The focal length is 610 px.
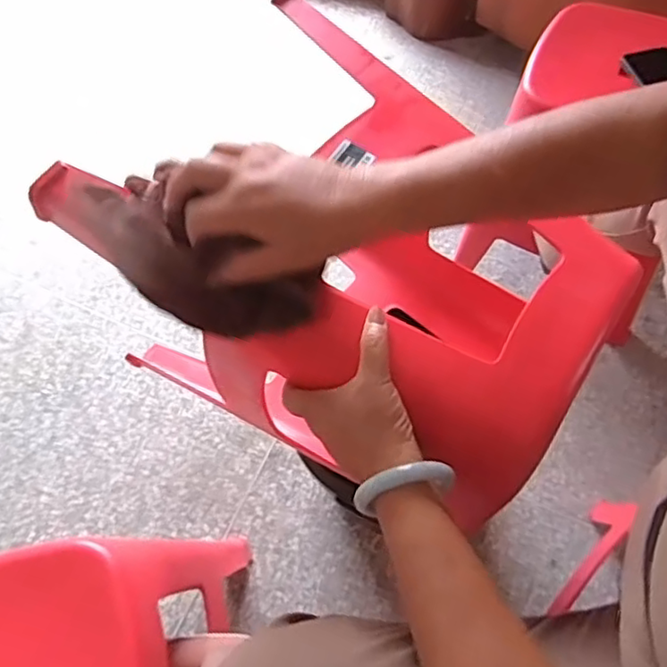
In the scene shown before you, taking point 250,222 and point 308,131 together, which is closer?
point 250,222

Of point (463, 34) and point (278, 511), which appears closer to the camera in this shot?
point (278, 511)

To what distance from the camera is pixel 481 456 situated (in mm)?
499

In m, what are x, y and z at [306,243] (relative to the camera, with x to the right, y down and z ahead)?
(-0.019, -0.065, 0.427)

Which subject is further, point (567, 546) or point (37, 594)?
point (567, 546)

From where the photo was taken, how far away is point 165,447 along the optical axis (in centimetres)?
118.3

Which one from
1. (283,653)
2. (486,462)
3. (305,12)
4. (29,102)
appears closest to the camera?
(283,653)

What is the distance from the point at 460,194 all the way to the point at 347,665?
1.007 ft

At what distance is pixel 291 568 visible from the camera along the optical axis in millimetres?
1069

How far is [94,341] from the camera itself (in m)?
1.302

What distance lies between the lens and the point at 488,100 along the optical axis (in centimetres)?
147.3

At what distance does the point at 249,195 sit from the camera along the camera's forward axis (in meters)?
0.410

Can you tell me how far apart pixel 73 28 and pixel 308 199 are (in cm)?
191.0

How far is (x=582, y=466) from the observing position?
3.572 feet

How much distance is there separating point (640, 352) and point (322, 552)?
2.305ft

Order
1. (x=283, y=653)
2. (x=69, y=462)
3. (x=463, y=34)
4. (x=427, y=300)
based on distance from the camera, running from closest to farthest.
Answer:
(x=283, y=653)
(x=427, y=300)
(x=69, y=462)
(x=463, y=34)

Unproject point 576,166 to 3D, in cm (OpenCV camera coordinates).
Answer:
(15.9, -11.0, 38.9)

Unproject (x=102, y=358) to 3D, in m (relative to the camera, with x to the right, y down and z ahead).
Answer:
(-0.473, 0.045, 1.280)

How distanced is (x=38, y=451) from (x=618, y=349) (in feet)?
3.687

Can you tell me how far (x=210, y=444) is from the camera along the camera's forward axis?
118.1 cm

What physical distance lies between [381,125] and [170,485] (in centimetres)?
82.2

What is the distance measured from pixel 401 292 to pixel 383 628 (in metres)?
0.476

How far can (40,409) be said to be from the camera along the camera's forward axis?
1.237m
